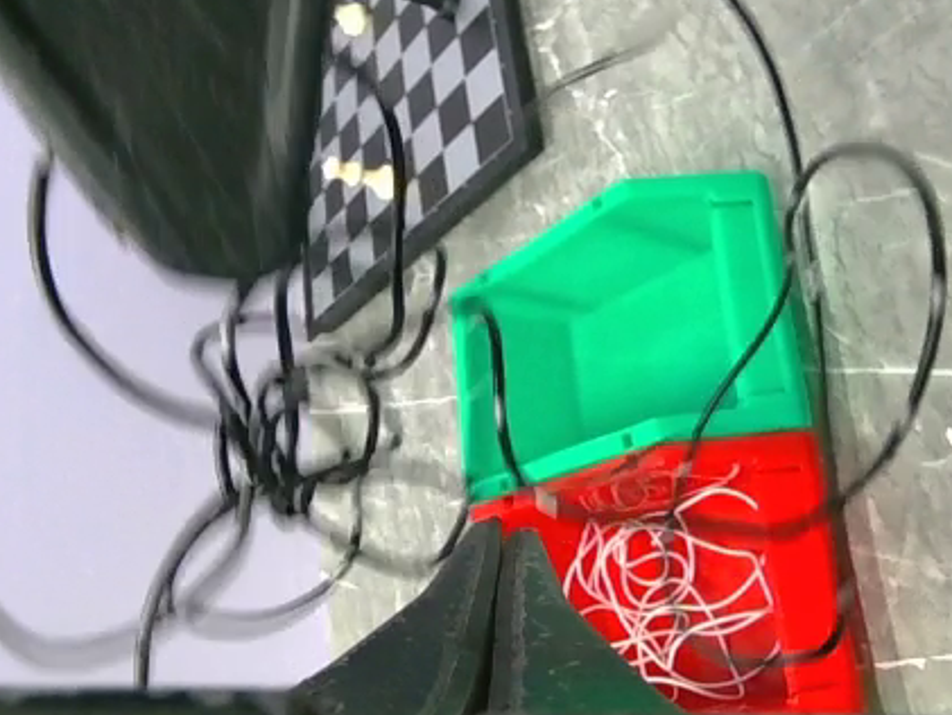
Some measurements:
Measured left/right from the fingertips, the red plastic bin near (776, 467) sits 10.1 centimetres to the right.
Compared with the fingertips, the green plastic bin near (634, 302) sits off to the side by 5.2 centimetres to the right.
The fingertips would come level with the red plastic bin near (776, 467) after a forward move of 14.5 centimetres.
